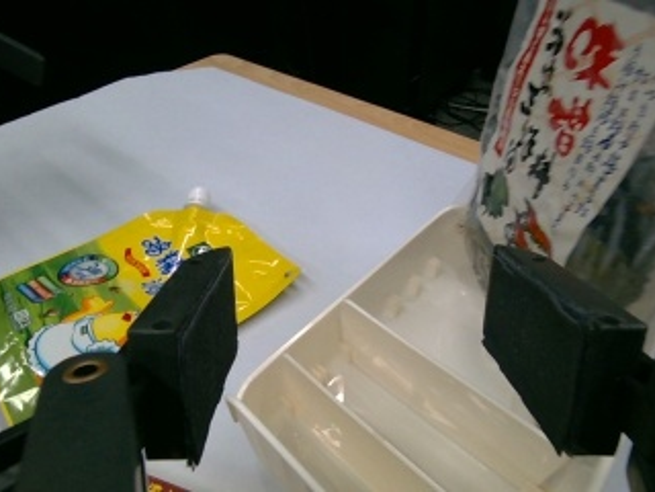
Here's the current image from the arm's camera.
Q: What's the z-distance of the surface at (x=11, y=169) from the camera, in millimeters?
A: Depth: 476 millimeters.
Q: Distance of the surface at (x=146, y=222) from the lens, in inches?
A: 15.1 inches, roughly.
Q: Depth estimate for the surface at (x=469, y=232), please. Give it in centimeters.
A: 28.2 centimeters or so.
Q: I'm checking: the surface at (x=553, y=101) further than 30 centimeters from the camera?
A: No.
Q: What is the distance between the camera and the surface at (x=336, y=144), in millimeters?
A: It's about 496 millimeters away.
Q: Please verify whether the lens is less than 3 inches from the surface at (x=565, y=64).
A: No.
